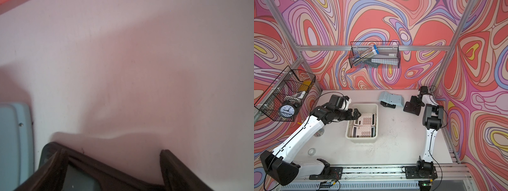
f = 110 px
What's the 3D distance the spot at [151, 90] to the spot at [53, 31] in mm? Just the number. 128
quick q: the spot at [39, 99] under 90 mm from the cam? No.
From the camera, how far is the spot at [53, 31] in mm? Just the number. 117
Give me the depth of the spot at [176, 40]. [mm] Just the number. 105
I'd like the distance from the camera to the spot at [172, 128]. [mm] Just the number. 106
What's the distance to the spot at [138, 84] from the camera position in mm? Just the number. 109
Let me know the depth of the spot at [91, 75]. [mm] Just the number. 112
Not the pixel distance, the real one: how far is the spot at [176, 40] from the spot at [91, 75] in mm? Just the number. 88
